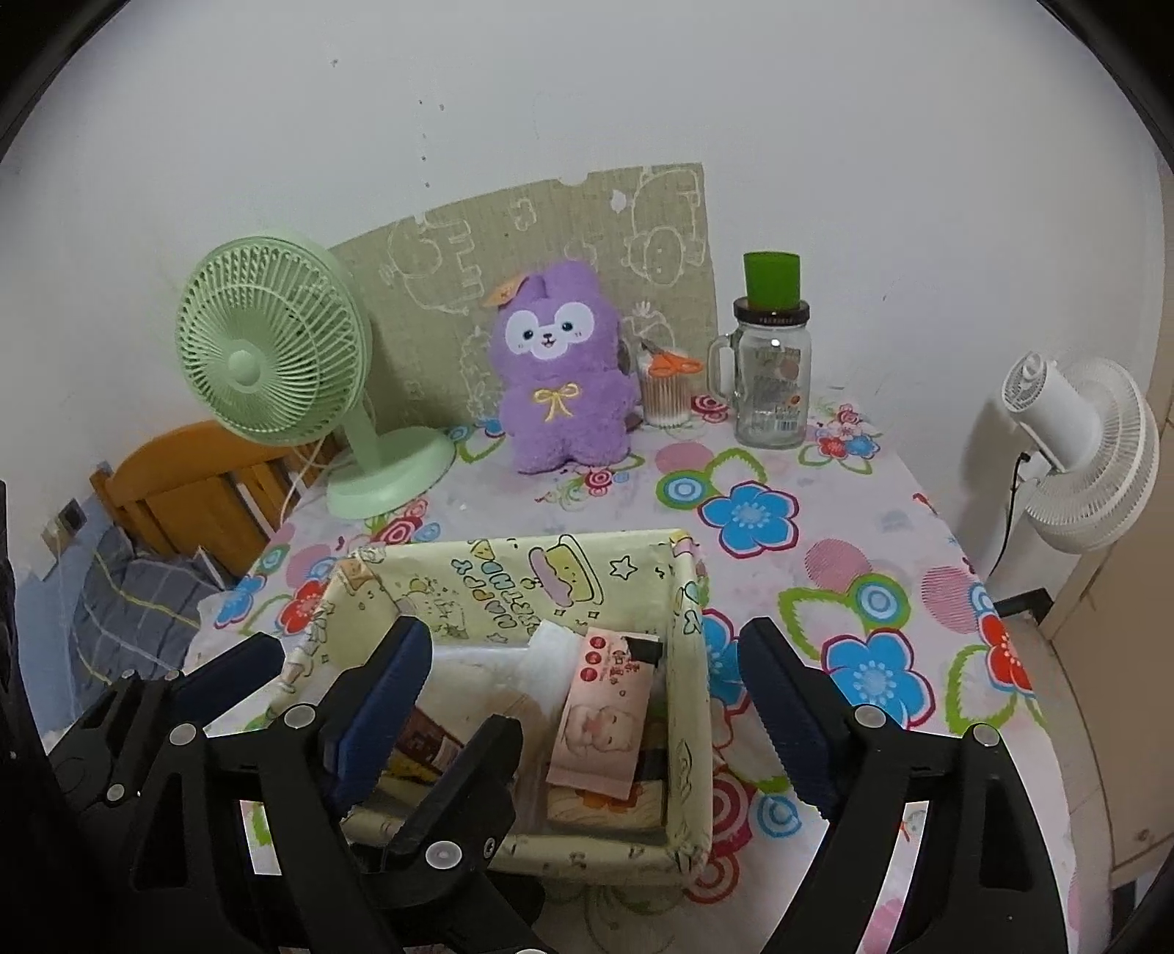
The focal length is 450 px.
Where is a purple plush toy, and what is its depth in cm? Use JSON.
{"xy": [569, 398], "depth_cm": 42.5}
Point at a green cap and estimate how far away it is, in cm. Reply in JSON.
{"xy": [772, 273], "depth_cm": 33.2}
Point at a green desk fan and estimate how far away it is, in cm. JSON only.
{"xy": [271, 332], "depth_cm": 29.0}
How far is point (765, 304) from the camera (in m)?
0.351
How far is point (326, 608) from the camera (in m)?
0.217
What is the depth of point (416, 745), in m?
0.157
